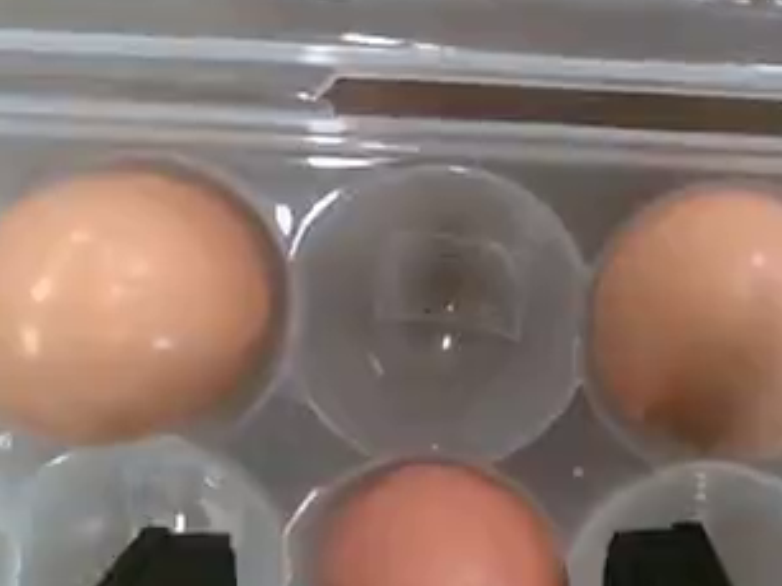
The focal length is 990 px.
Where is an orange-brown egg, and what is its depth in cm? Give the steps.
Pixel: (727, 319)
Opposite edges: (715, 455), (745, 189)
Apparent size = √((745 - 715)² + (455 - 189)²) = 268 px
Physical size ≈ 4.0 cm
Depth = focal length · physical size / apparent size = 990 · 4.0 / 268 = 14.8 cm
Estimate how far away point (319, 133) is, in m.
0.150
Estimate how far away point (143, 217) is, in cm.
14.4
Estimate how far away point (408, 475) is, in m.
0.160
